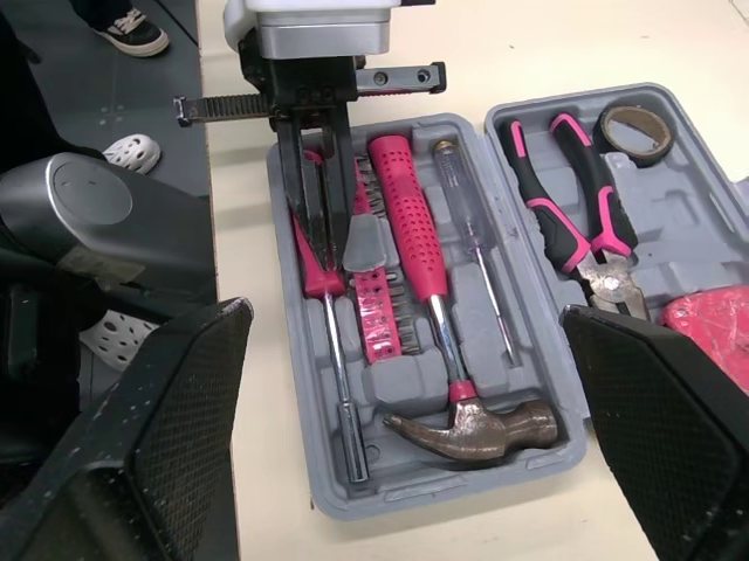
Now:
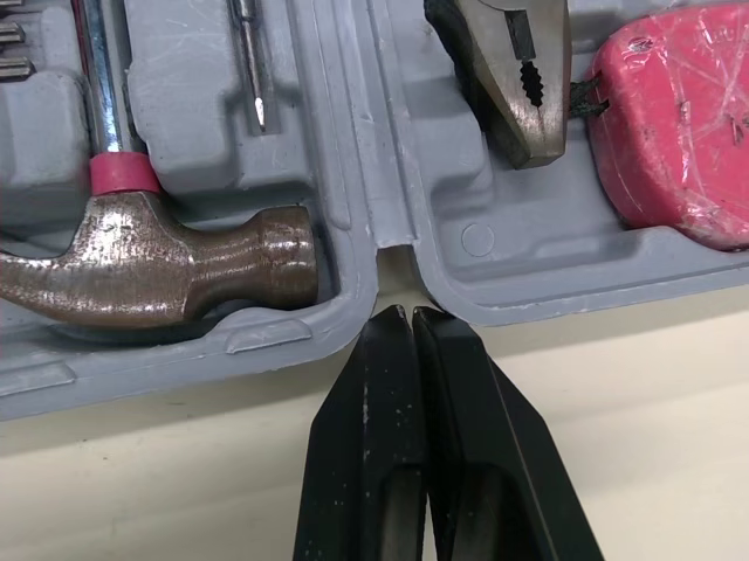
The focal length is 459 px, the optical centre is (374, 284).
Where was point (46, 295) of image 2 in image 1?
[449, 445]
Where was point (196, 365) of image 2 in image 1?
[518, 474]
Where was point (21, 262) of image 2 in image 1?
[439, 431]
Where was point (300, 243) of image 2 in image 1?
[549, 417]
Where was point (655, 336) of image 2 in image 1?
hidden
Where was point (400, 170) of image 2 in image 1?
[584, 381]
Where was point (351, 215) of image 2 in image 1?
[568, 404]
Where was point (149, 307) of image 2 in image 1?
[489, 449]
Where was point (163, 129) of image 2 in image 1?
[481, 370]
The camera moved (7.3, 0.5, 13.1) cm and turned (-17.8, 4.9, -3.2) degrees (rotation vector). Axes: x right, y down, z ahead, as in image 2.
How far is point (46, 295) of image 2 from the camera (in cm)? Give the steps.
Match in image 1: (449, 445)
Lens distortion: small
With the camera's turn undone = (449, 445) rotated by (17.8, -4.9, 3.2) degrees = (401, 298)
Disparity in x = 401 − 46 = 355 px
Pixels from centre = 401 − 374 = 27 px
Depth = (focal length × move right − pixels from centre × move ahead) ÷ disparity = (459 × 7.3 − 27 × 13.1) ÷ 355 = (3350.7 − 353.7) ÷ 355 = 2997 ÷ 355 = 8.4 cm
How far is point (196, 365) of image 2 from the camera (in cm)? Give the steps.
Match in image 1: (518, 474)
Lens distortion: small
With the camera's turn undone = (518, 474) rotated by (17.8, -4.9, 3.2) degrees = (461, 325)
Disparity in x = 461 − 196 = 265 px
Pixels from centre = 461 − 374 = 87 px
Depth = (focal length × move right − pixels from centre × move ahead) ÷ disparity = (459 × 7.3 − 87 × 13.1) ÷ 265 = (3350.7 − 1139.7) ÷ 265 = 2211 ÷ 265 = 8.3 cm
